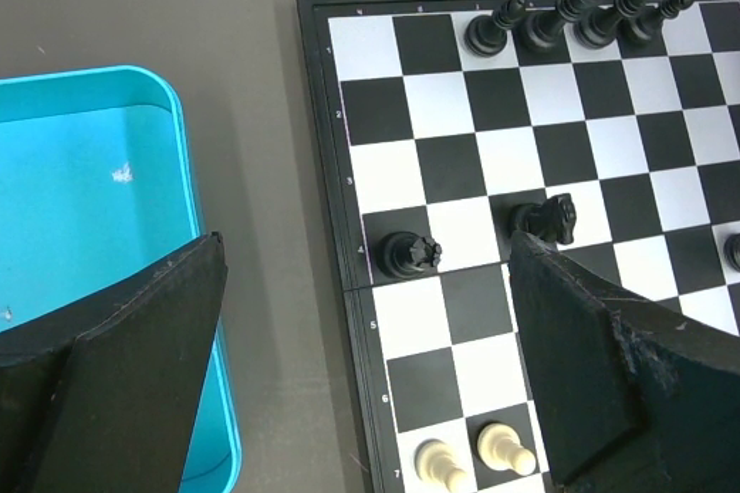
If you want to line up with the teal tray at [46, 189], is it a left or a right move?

left

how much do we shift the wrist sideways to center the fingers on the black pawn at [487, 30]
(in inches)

3 in to the right

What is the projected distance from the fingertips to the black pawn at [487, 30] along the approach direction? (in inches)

7 in

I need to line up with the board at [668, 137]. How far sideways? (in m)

0.18 m to the right

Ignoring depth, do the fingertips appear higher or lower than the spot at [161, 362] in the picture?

higher

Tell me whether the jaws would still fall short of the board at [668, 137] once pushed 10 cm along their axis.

yes

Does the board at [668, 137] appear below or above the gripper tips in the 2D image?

above

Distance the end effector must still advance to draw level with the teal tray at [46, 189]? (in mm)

84 mm

